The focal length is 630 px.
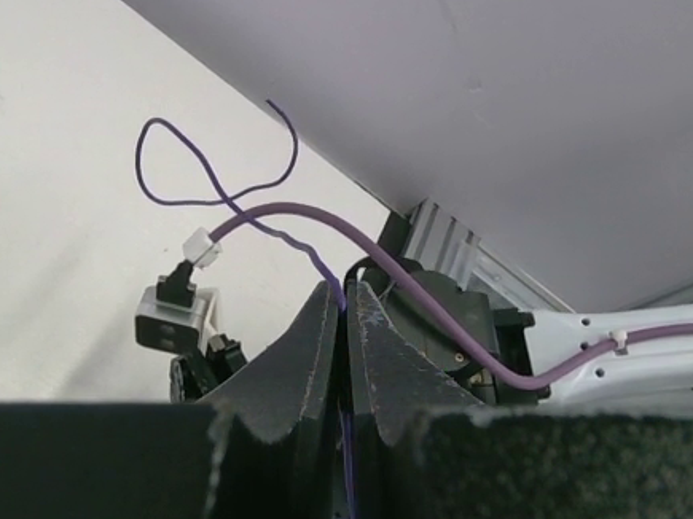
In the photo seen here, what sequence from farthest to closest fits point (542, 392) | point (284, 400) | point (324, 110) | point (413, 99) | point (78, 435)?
point (324, 110) → point (413, 99) → point (542, 392) → point (284, 400) → point (78, 435)

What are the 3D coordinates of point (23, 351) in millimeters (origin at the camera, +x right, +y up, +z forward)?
(-242, -68, 469)

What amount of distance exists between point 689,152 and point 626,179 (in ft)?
0.230

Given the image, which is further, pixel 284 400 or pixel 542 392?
pixel 542 392

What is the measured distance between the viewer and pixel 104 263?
53.2cm

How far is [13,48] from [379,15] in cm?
36.5

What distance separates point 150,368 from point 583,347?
334 mm

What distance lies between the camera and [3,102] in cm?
54.6

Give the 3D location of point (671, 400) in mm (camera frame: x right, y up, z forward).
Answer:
(204, -89, 397)

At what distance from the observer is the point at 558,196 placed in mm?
742

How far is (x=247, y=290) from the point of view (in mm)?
598

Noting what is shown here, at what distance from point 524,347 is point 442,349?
78 millimetres

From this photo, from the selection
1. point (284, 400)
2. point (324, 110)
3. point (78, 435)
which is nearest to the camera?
point (78, 435)

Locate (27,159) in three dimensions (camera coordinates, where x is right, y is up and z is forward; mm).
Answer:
(-276, 86, 534)

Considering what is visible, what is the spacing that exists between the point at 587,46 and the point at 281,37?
33.9 cm

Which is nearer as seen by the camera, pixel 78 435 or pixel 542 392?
pixel 78 435

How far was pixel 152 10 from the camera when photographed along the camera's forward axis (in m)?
0.753

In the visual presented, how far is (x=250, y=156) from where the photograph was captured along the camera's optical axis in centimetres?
68.1

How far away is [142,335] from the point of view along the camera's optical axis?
0.382m

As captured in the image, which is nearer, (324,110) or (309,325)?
(309,325)

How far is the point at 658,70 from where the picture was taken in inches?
23.17

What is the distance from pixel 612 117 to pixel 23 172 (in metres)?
0.568

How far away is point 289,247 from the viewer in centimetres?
64.7
